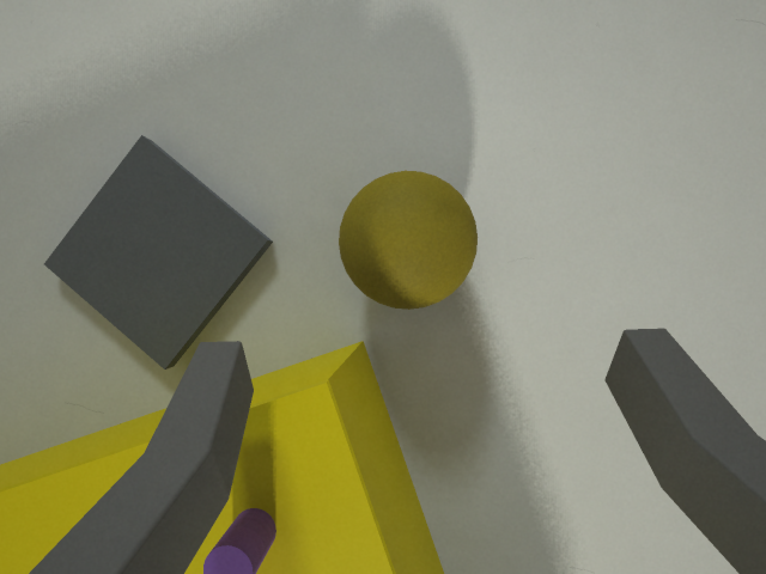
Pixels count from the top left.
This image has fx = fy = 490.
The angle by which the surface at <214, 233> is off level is 0°.
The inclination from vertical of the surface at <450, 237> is 54°.
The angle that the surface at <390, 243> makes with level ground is 12°.
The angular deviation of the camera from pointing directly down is 4°.
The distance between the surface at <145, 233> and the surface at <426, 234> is 9.9 cm.
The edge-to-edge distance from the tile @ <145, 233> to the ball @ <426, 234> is 2.8 cm.
